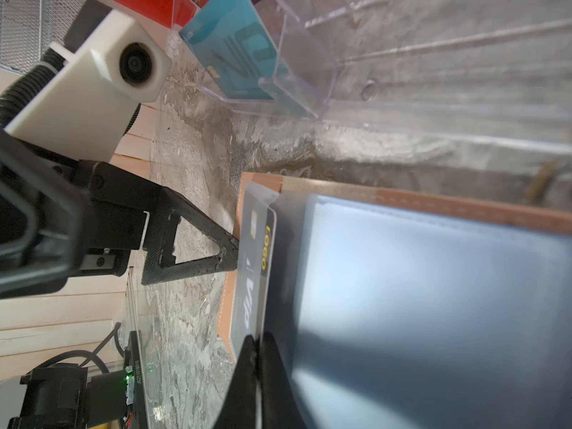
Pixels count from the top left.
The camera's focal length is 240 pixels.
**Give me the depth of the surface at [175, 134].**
The camera's distance to the surface at [175, 134] comes out to 328 mm.

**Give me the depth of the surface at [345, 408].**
The camera's distance to the surface at [345, 408] comes out to 80 mm.

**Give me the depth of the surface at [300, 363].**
The camera's distance to the surface at [300, 363] comes out to 93 mm.

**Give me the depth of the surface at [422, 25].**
The camera's distance to the surface at [422, 25] comes out to 79 mm.

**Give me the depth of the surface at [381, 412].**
The camera's distance to the surface at [381, 412] comes out to 72 mm.

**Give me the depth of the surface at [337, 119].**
The camera's distance to the surface at [337, 119] comes out to 102 mm.

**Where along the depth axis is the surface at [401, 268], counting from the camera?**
In this image, the depth of the surface at [401, 268] is roughly 71 mm.

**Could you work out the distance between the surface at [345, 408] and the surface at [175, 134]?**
Taking depth into account, the surface at [345, 408] and the surface at [175, 134] are 347 mm apart.

